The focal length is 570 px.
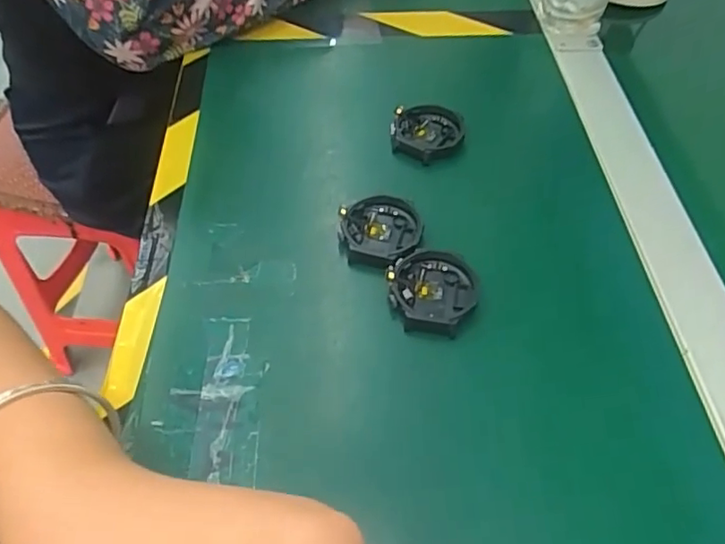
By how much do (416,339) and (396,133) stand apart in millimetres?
160

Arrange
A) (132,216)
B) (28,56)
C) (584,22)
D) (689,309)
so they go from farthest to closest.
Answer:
(132,216)
(28,56)
(584,22)
(689,309)

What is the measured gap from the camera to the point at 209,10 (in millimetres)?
456

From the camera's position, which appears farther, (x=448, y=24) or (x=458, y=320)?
(x=448, y=24)

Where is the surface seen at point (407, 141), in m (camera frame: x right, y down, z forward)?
(0.031, -0.090, 0.397)

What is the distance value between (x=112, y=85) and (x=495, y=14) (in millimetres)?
372

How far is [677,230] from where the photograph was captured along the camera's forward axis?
34.7 cm

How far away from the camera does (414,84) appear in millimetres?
510

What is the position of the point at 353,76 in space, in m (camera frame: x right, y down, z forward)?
(-0.008, -0.170, 0.502)

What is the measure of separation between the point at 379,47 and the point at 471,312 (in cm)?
28.4

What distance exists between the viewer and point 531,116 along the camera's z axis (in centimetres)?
50.6

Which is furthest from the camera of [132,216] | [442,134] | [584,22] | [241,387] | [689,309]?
[132,216]

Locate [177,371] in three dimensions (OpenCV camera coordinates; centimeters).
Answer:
(-9.6, 5.2, 29.3)

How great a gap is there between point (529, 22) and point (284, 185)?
0.947 feet

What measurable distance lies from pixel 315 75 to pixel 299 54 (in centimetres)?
2.2

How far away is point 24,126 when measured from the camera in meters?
0.663

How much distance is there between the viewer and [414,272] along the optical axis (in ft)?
1.078

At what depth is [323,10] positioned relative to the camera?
0.517 metres

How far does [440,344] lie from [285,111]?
0.265m

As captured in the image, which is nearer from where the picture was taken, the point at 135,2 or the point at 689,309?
the point at 689,309

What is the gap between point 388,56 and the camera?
0.496m

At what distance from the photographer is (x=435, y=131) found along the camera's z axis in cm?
40.8

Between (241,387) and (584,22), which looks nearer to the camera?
(241,387)
